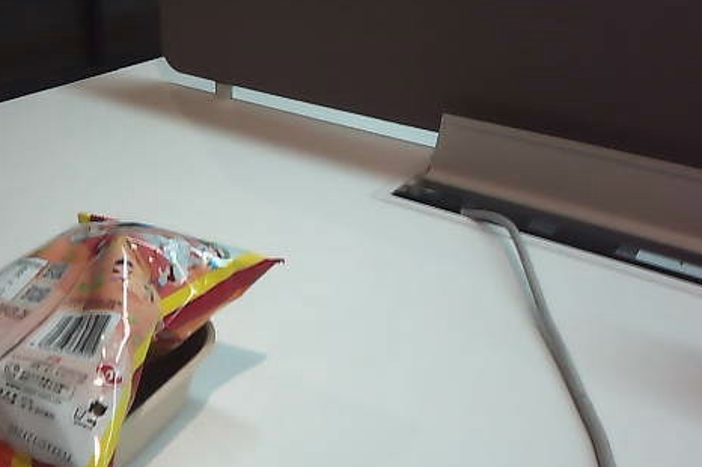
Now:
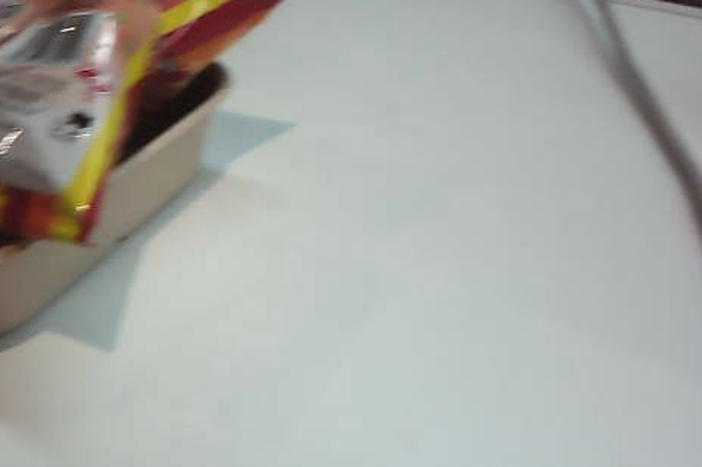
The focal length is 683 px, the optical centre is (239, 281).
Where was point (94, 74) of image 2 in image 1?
[110, 368]
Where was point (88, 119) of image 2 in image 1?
[104, 408]
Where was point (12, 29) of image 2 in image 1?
[43, 314]
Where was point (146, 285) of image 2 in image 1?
out of view
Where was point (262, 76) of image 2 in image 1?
[239, 303]
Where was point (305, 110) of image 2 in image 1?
[274, 341]
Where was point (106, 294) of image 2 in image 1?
out of view
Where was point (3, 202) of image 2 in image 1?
out of view
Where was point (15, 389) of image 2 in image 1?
out of view
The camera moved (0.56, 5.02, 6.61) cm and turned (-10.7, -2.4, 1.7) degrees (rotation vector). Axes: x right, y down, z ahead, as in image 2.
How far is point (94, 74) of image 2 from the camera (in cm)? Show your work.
Same point in image 1: (110, 368)
Lens distortion: small
With the camera's turn undone = (110, 368) rotated by (10.7, 2.4, -1.7) degrees = (141, 243)
Parallax in y = 243 - 74 = 169 px
Pixels from centre = 243 - 281 = -38 px
Depth = (focal length · move down - pixels from centre · move ahead) / parallax = (683 · 5.02 - (-38) · 6.61) / 169 = (3428.66 - (-251.18)) / 169 = 3679.84 / 169 = 21.8 cm
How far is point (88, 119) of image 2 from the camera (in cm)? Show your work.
Same point in image 1: (104, 408)
Lens distortion: small
With the camera's turn undone = (104, 408) rotated by (10.7, 2.4, -1.7) degrees = (137, 282)
Parallax in y = 282 - 119 = 163 px
Pixels from centre = 282 - 281 = 1 px
Depth = (focal length · move down - pixels from centre · move ahead) / parallax = (683 · 5.02 - 1 · 6.61) / 163 = (3428.66 - 6.61) / 163 = 3422.05 / 163 = 21.0 cm
